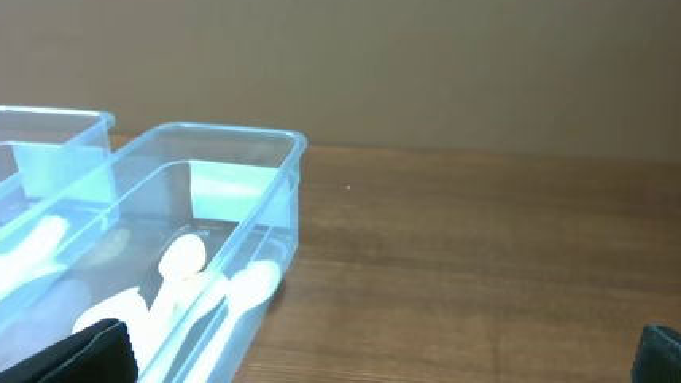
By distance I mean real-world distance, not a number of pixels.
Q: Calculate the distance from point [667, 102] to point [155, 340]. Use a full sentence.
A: In the real scene, point [667, 102] and point [155, 340] are separated by 57.1 centimetres, point to point.
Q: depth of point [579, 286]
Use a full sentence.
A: Seen from the camera, point [579, 286] lies at a depth of 40.0 centimetres.
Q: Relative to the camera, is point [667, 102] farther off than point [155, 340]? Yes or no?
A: yes
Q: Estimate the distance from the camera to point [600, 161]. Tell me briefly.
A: The depth at point [600, 161] is 59.9 centimetres.
